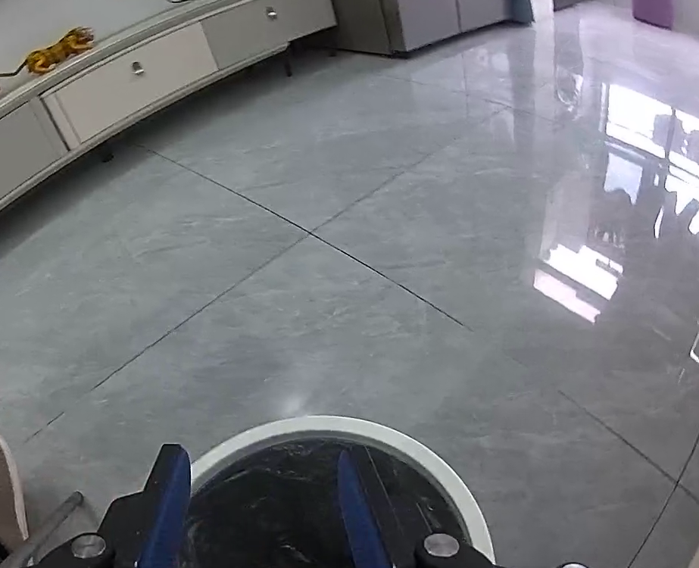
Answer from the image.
Q: How far is the TV cabinet seen at (120, 79) from me, looking through this camera? Tell me briefly.
A: Roughly 50.8 in from the viewpoint.
Q: So how far away from us is the spot at pixel (479, 151) in this picture? Tell me briefly.
A: That's 44.3 in.
Q: How far are the spot at pixel (457, 436) and the TV cabinet seen at (120, 79) from each other? Tell me briefly.
A: Somewhere around 56.0 in.
Q: depth of the spot at pixel (441, 101)
Tell me briefly.
A: Roughly 54.3 in.
Q: Depth ordering question: the spot at pixel (457, 436) in front of the spot at pixel (51, 391) relative to the camera?
A: Yes.
Q: Tell me the distance from the camera to the spot at pixel (195, 78). Tell me briefly.
A: Maybe 58.2 in.
Q: Need to know the nearer one: the spot at pixel (606, 338) or the spot at pixel (422, 500). Tell me briefly.
A: The closer one is the spot at pixel (422, 500).
